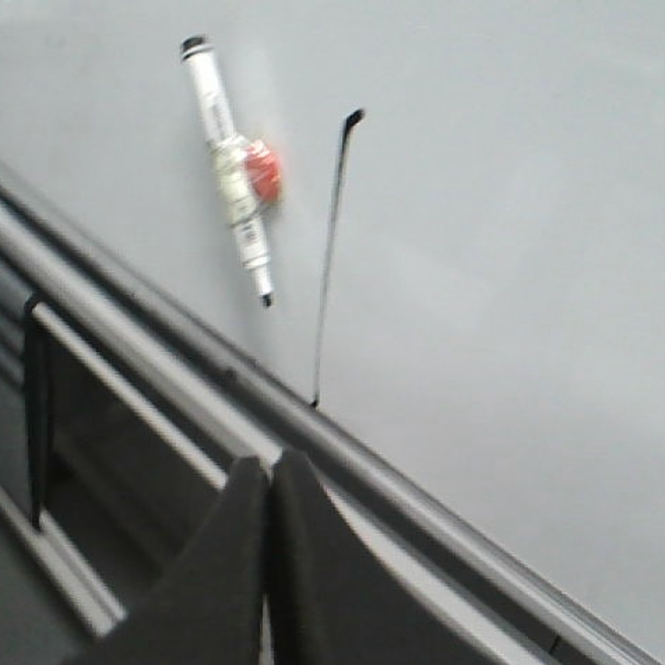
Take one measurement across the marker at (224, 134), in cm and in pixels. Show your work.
True size ≈ 13.5 cm
Edges: (196, 37), (272, 301)
Size in pixels = √((272 − 196)² + (301 − 37)²) = 275 px
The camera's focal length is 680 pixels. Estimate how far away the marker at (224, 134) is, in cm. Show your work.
Distance from the camera = focal length × true size ÷ size in pixels = 680 × 13.5 ÷ 275 = 33.4 cm
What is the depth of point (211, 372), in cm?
44.2
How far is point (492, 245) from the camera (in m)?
0.27
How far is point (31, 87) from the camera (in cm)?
50.1
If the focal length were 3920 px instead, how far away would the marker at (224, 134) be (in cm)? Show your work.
Distance from the camera = focal length × true size ÷ size in pixels = 3920 × 13.5 ÷ 275 = 192.4 cm
